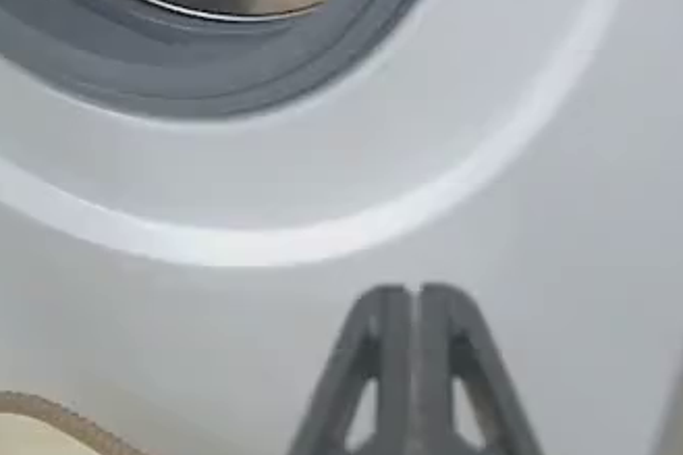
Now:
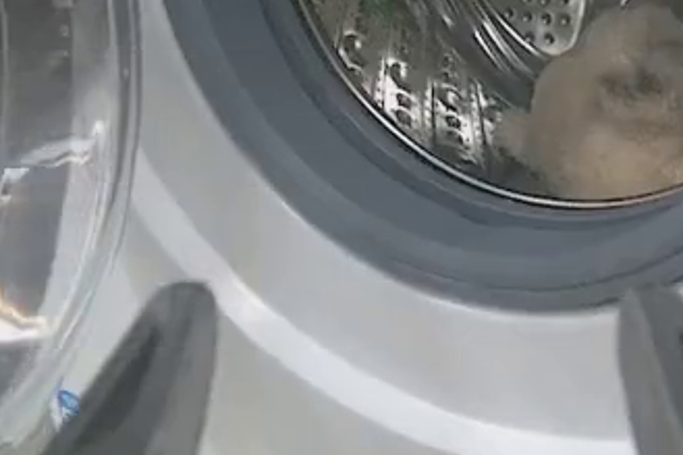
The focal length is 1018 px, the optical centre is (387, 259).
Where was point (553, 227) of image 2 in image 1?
[227, 39]
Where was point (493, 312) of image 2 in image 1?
[175, 122]
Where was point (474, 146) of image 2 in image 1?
out of view
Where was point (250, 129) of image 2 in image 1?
out of view
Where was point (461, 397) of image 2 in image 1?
[158, 205]
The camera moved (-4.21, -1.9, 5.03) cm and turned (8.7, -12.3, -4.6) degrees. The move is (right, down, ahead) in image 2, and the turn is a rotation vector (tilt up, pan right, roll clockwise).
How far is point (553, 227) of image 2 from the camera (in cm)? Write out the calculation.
Same point in image 1: (227, 39)
Lens distortion: small
Corrected for the turn = (227, 39) rotated by (-8.7, 12.3, 4.6) degrees = (460, 195)
Parallax in x = 460 - 553 = -93 px
Pixels from centre = 460 - 387 = 73 px
Depth = (focal length × move right - pixels from centre × move ahead) / parallax = (1018 × (-4.21) - 73 × 5.03) / (-93) = (-4285.78 - 367.19) / (-93) = -4652.97 / (-93) = 50.0 cm
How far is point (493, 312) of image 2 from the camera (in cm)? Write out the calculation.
Same point in image 1: (175, 122)
Lens distortion: small
Corrected for the turn = (175, 122) rotated by (-8.7, 12.3, 4.6) degrees = (403, 272)
Parallax in x = 403 - 493 = -90 px
Pixels from centre = 403 - 387 = 16 px
Depth = (focal length × move right - pixels from centre × move ahead) / parallax = (1018 × (-4.21) - 16 × 5.03) / (-90) = (-4285.78 - 80.48) / (-90) = -4366.26 / (-90) = 48.5 cm
